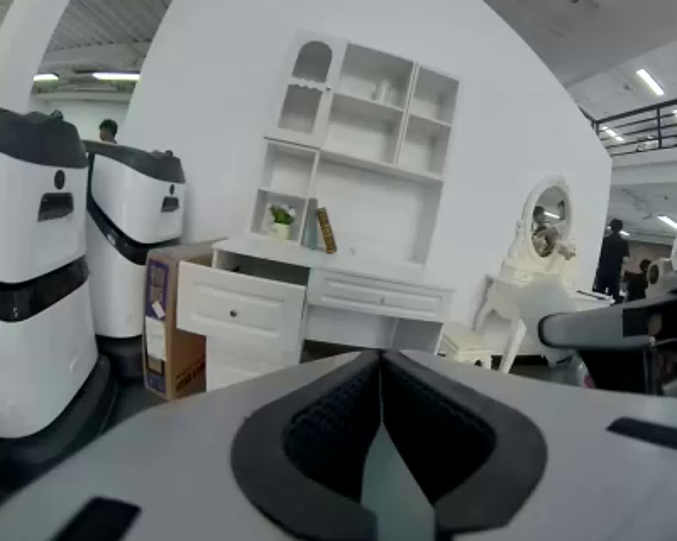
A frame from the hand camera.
Question: Taking depth into account, what's the distance between pixel (302, 276) and pixel (269, 174)?
Answer: 62 centimeters

Question: Taking depth into account, what's the distance between pixel (550, 63) and pixel (511, 43)?
Answer: 301 centimeters

Question: Taking depth into account, what's the distance between pixel (288, 0) and pixel (258, 107)?
Answer: 82 centimeters

Question: When you look at this photo, can you tell me which of the two, pixel (269, 174) or pixel (550, 63), is positioned farther away from the camera that took it?
Answer: Pixel (550, 63)

